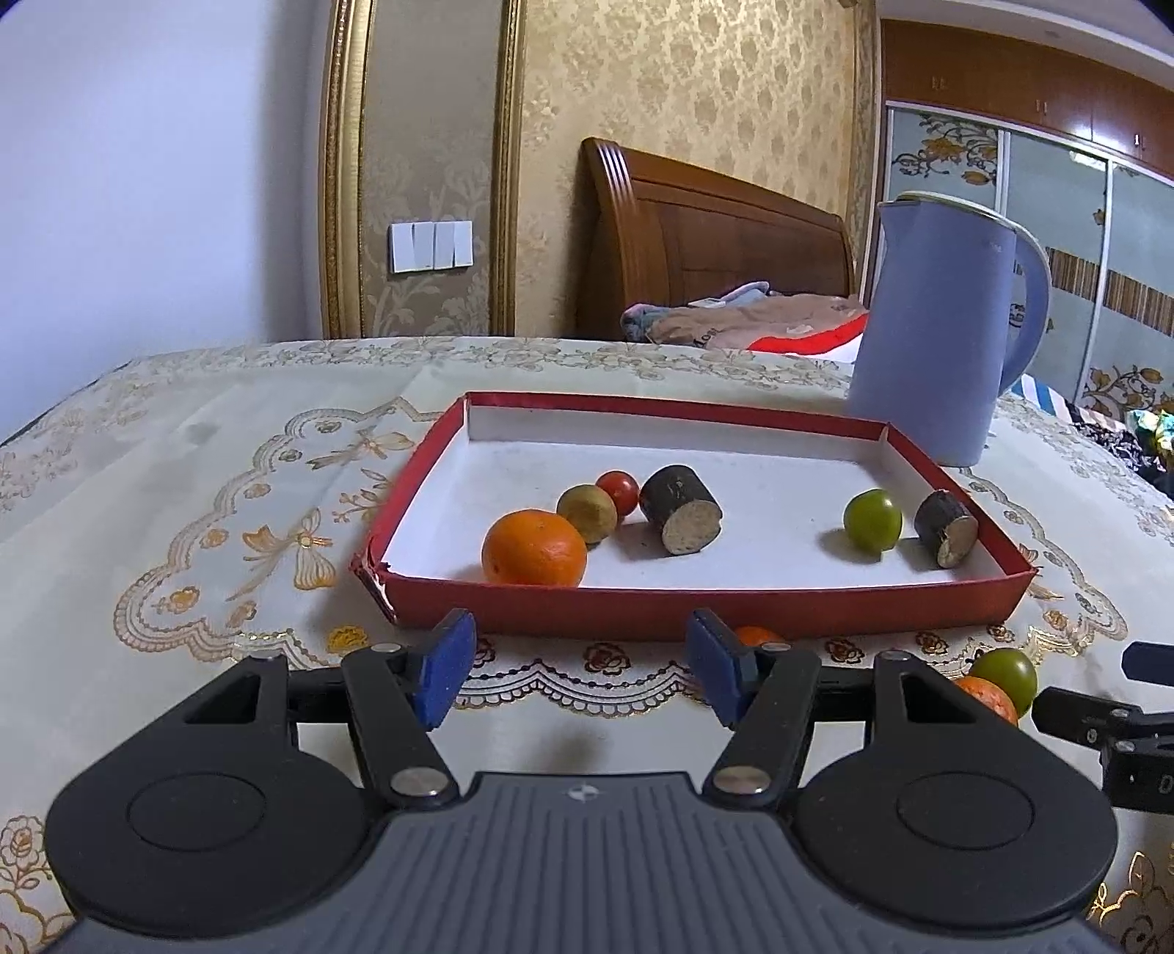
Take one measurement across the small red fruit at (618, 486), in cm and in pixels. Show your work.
Real span ≈ 2.4 cm
Endpoints: (608, 472), (634, 509)
Apparent span = √((634 - 608)² + (509 - 472)²) = 45 px
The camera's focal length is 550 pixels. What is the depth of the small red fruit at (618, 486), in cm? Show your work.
Depth = focal length · real span / apparent span = 550 · 2.4 / 45 = 29.3 cm
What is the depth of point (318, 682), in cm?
8.9
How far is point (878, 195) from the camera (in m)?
2.916
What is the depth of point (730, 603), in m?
0.203
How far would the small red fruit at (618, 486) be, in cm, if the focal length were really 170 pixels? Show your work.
Depth = focal length · real span / apparent span = 170 · 2.4 / 45 = 9.1 cm
